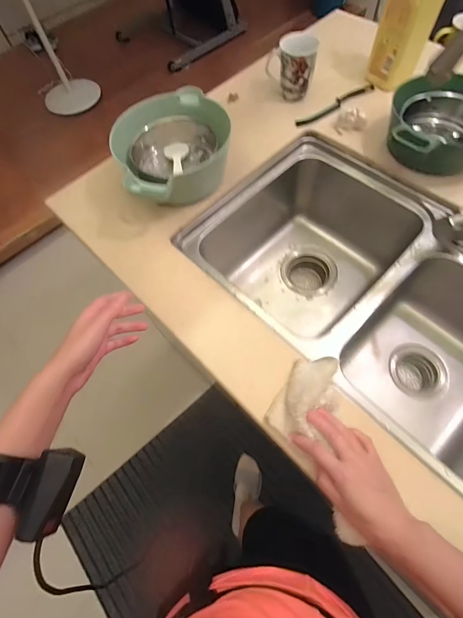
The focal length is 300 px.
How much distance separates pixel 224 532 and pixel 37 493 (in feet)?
3.89

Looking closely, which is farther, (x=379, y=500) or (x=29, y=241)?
(x=29, y=241)

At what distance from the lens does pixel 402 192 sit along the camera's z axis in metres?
0.62

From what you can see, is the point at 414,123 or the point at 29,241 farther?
the point at 29,241

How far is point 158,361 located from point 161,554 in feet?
2.93

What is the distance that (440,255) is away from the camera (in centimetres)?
55.9

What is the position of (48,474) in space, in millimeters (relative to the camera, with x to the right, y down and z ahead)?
(-161, 145, 267)

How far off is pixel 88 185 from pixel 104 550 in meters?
1.33

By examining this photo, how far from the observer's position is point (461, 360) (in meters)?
0.65

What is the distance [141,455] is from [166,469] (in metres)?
0.13

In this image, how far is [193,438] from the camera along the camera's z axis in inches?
53.68

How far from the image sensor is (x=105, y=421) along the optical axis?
1.66 metres

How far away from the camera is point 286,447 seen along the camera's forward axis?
0.41 metres

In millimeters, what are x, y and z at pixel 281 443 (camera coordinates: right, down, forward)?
(68, 184, 413)

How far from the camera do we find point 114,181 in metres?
0.64

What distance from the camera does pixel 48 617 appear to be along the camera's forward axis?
3.725 feet

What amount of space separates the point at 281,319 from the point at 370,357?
22.0 cm

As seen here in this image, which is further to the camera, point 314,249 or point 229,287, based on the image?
point 314,249

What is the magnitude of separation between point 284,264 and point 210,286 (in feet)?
1.11

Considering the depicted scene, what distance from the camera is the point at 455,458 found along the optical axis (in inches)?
21.49

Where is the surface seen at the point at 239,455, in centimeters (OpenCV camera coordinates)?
(3.5, 62.3, 128.9)

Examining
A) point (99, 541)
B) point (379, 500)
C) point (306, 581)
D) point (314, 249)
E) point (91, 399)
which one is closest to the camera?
point (379, 500)

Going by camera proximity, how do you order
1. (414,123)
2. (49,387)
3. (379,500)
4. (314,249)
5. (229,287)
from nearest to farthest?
(49,387), (379,500), (229,287), (414,123), (314,249)
